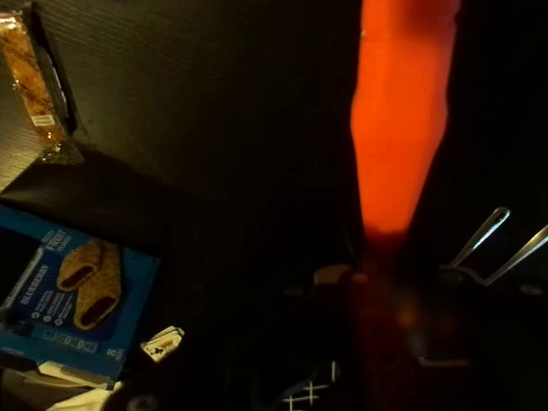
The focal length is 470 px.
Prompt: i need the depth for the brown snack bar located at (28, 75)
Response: about 45.1 centimeters

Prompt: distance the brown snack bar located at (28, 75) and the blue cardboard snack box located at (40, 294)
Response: about 22.1 centimeters

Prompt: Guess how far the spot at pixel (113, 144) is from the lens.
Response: about 51.2 centimeters

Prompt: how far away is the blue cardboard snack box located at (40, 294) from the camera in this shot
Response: about 50.0 centimeters

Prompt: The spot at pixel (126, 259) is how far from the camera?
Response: about 57.0 centimeters

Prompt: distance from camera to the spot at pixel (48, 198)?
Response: about 55.4 centimeters

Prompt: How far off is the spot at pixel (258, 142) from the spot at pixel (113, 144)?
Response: about 15.6 centimeters

